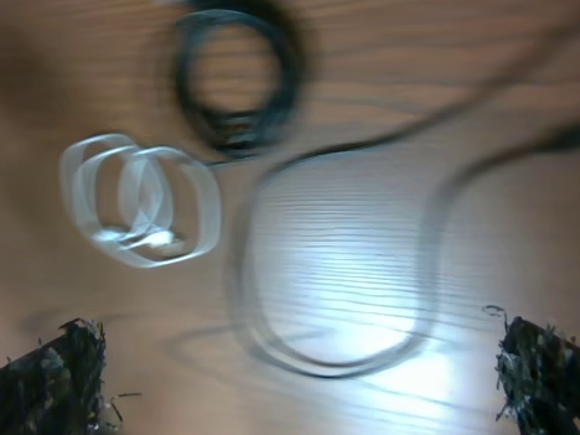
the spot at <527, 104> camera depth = 26.2 centimeters
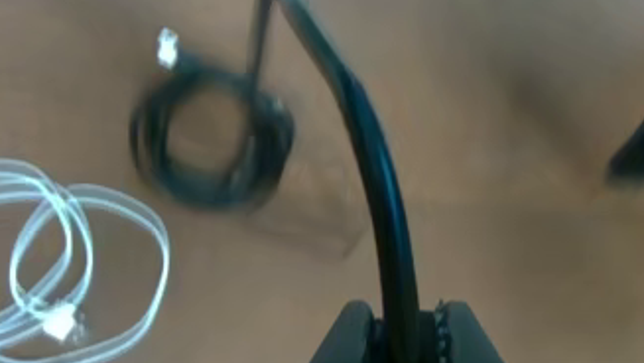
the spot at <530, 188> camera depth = 62.8 centimeters
